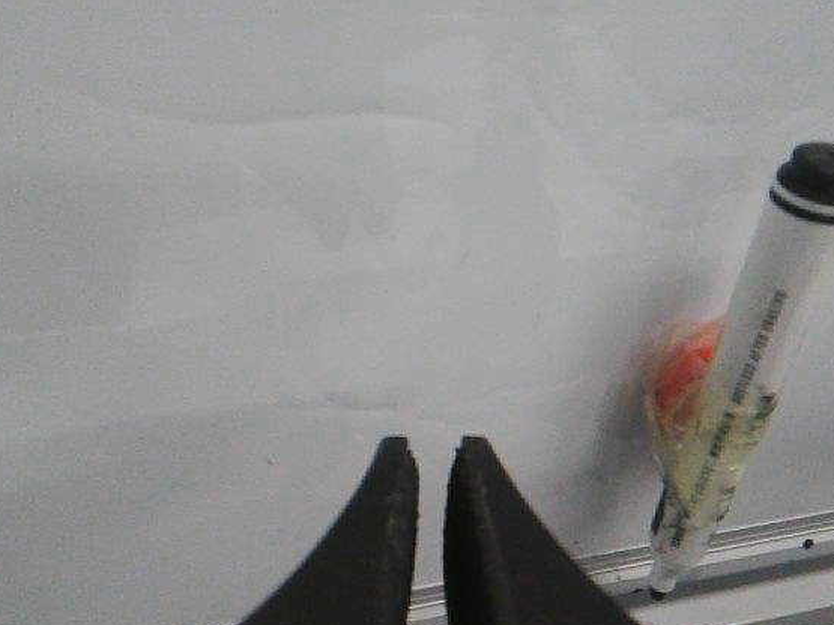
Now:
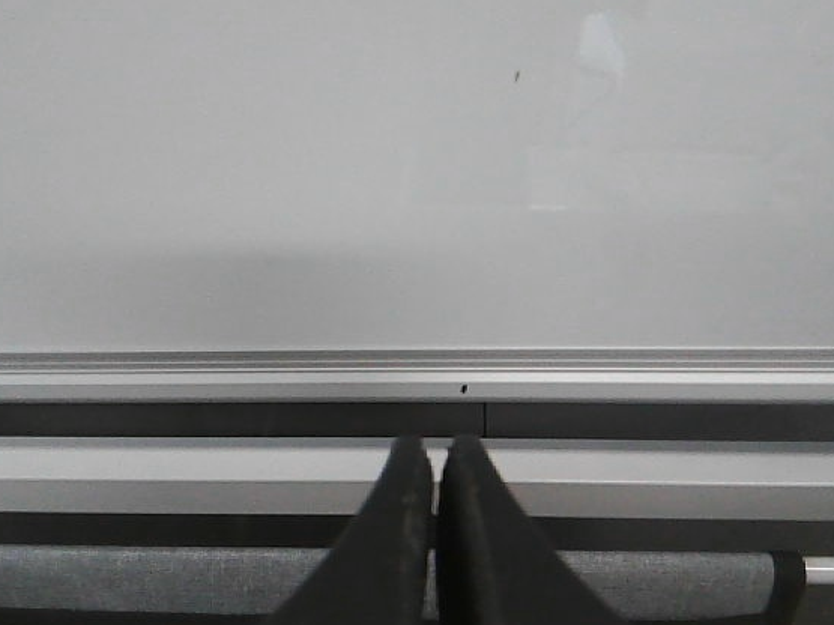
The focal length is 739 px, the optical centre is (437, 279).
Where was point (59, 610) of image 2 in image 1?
out of view
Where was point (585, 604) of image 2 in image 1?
on the gripper
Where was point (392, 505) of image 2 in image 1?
on the gripper
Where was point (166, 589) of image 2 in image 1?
out of view
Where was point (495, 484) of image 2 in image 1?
on the gripper
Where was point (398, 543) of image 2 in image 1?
on the gripper
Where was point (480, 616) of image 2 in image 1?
on the gripper
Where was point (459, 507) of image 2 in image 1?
on the gripper
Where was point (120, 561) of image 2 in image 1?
out of view
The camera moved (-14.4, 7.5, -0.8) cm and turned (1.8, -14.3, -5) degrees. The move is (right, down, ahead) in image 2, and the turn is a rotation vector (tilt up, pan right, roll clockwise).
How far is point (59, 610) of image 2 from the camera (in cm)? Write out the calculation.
In image 1: out of view, so can't triangulate
Estimated depth ~ 30.9 cm
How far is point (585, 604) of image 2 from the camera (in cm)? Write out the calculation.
In image 1: it moves with the camera, so can't triangulate
Estimated depth ~ 7.1 cm
